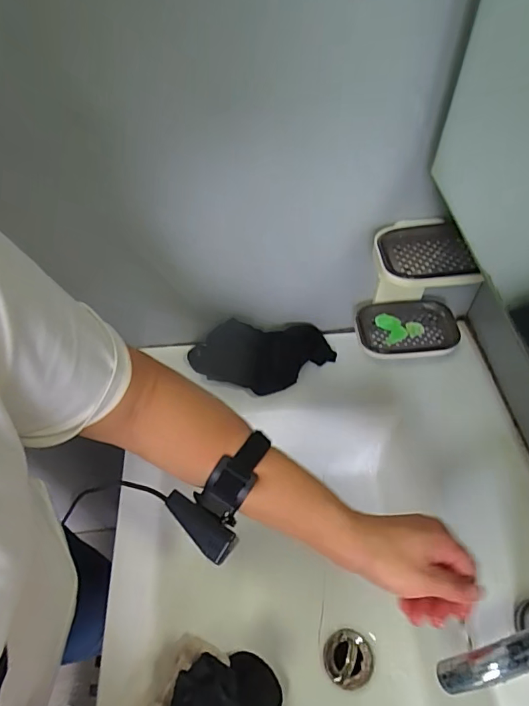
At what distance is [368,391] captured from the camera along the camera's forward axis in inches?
25.11

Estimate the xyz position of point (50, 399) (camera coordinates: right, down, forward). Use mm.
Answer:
(-135, 29, 289)

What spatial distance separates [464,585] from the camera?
361mm

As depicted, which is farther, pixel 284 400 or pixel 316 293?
pixel 316 293

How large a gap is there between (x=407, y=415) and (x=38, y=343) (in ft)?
1.60

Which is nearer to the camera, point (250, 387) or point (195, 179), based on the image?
point (195, 179)

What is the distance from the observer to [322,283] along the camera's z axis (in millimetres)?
680

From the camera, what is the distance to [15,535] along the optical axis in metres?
0.26

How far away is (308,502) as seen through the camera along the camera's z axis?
37.0cm

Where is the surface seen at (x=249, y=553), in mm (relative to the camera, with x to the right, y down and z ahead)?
(-21, 279, 638)

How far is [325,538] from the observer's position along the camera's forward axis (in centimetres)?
36.4

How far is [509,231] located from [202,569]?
23.60 inches

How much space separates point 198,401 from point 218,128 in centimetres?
27.0

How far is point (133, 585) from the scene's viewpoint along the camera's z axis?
50.2 centimetres

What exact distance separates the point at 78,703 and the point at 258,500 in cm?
111.0

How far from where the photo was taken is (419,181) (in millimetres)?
537

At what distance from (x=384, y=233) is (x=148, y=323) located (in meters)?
0.34

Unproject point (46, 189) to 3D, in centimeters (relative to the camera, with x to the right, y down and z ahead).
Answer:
(-22.5, -16.9, 47.2)

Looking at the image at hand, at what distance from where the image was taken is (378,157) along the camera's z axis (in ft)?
1.38

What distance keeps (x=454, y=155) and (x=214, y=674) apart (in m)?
0.54

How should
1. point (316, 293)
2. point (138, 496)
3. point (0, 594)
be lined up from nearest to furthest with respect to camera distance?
1. point (0, 594)
2. point (138, 496)
3. point (316, 293)

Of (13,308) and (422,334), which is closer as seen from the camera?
(13,308)

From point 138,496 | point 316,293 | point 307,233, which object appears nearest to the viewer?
point 138,496
